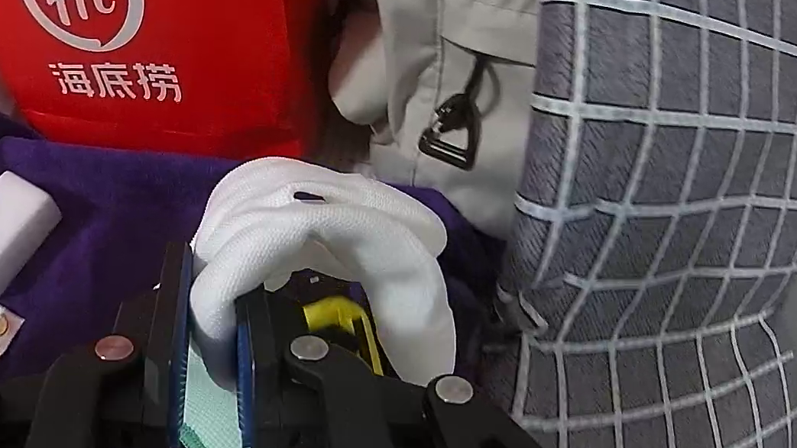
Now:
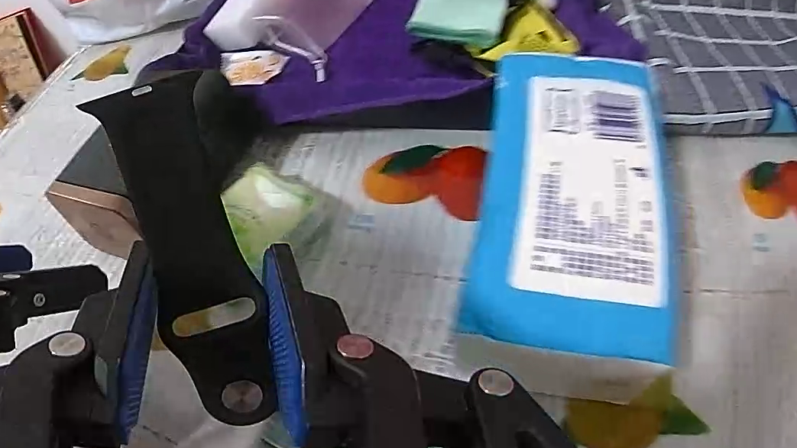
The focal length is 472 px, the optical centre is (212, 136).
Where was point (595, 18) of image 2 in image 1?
hidden
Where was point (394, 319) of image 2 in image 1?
out of view
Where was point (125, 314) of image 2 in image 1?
on the gripper
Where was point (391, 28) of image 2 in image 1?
hidden
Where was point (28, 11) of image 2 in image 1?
out of view
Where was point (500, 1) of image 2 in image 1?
hidden
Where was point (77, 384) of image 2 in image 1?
on the gripper
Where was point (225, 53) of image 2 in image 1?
out of view
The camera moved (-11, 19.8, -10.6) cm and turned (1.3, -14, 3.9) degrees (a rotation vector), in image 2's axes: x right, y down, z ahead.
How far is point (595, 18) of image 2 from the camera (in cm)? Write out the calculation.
Same point in image 1: hidden, so can't triangulate
Estimated depth: about 23.6 cm
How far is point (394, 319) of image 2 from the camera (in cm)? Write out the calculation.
Same point in image 1: out of view, so can't triangulate
Estimated depth: about 20.1 cm
